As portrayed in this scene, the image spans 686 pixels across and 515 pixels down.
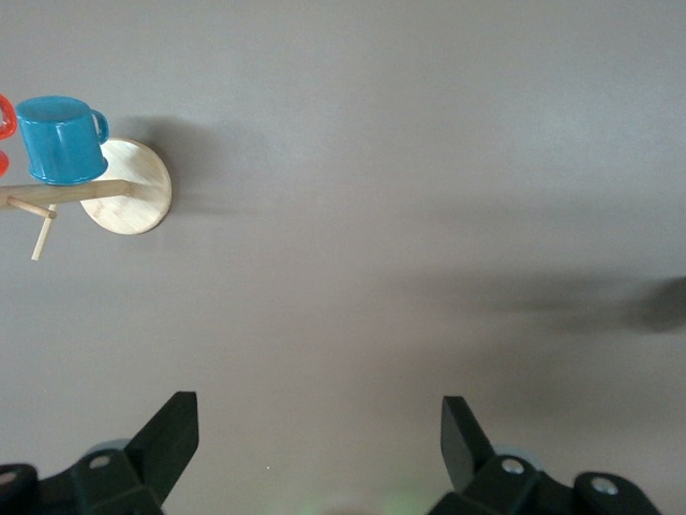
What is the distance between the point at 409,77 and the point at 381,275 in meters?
0.26

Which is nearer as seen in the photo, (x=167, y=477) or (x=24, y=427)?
(x=167, y=477)

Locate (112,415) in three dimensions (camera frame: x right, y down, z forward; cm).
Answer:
(-37.5, 24.6, 66.0)

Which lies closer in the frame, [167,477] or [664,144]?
[167,477]

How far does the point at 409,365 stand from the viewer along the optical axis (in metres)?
0.62

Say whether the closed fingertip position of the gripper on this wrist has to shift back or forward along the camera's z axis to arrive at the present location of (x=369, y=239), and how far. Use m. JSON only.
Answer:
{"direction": "forward", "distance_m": 0.417}

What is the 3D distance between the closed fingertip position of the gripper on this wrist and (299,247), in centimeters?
43.5

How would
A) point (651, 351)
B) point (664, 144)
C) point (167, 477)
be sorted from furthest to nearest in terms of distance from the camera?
point (651, 351)
point (664, 144)
point (167, 477)

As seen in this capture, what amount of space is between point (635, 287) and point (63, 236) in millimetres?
822

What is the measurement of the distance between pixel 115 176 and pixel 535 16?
58.4cm

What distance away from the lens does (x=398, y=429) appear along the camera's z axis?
0.64 m

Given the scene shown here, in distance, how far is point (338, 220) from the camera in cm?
57.7

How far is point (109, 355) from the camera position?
63.7 cm

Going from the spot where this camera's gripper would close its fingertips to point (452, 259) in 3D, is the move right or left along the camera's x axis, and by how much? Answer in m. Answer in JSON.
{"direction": "right", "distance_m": 0.159}

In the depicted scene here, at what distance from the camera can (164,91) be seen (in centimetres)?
54.9

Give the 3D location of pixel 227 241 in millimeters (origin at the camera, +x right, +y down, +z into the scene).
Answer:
(-168, -29, 590)

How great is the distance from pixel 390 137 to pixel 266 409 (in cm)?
44.5

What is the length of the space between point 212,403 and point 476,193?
0.51 metres

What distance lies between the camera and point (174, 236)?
1.941 feet

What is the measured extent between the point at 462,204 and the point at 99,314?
21.95 inches

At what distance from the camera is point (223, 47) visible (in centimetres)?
53.3

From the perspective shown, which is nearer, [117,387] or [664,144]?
[664,144]

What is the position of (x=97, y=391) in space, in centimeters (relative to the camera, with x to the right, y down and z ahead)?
(-39.4, 20.4, 65.1)

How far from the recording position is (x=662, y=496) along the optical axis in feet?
2.13

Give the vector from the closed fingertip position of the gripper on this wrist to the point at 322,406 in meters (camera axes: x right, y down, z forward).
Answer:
(-0.027, 0.160, 0.476)

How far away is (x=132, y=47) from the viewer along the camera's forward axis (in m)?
0.54

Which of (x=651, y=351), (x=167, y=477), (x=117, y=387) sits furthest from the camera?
(x=117, y=387)
